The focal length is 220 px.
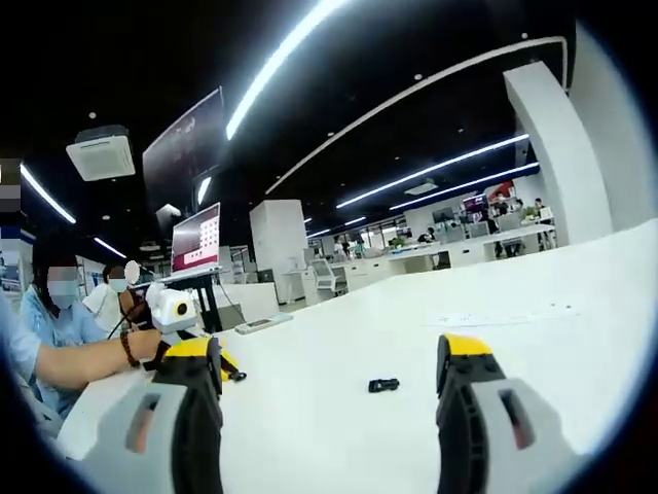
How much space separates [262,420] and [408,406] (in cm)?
14.2

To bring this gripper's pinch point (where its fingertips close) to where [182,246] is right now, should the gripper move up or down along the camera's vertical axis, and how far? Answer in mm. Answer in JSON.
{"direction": "up", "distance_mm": 52}

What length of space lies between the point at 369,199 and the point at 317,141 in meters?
2.307

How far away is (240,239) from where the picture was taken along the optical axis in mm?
5333

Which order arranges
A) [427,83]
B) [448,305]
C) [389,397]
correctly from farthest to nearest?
[427,83], [448,305], [389,397]

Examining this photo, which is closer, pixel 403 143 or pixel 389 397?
pixel 389 397

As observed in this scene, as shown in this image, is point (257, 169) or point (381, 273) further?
point (257, 169)

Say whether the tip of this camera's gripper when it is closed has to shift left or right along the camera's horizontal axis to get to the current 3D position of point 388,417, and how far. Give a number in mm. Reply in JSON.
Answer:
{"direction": "right", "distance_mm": 41}

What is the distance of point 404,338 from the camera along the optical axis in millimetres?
306

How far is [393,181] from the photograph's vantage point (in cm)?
489.1

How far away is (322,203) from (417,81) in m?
3.738

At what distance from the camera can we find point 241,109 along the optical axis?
187.6cm

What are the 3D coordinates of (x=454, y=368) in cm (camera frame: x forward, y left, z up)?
(6.9, -5.3, -5.2)

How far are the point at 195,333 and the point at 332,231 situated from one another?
16.378 feet

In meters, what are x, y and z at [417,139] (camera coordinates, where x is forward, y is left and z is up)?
(3.419, -1.663, 1.965)

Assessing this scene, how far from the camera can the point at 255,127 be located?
2.517 meters

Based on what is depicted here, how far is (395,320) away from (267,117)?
2.847m

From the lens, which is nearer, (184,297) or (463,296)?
(184,297)

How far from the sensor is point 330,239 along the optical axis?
5.283 metres

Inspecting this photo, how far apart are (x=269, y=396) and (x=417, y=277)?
762mm

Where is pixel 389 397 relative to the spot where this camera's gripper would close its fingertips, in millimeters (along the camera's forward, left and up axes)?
(42, -49, -95)

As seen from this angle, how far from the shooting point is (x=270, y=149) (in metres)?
3.166

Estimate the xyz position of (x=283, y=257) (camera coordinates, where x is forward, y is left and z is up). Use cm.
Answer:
(480.8, 100.9, -27.4)

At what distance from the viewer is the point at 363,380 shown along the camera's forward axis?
21.5 centimetres

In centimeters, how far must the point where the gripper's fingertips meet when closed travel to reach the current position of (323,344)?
26.0

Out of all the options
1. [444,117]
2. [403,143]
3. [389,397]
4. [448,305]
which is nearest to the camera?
[389,397]

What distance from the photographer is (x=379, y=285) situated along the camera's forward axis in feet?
2.813
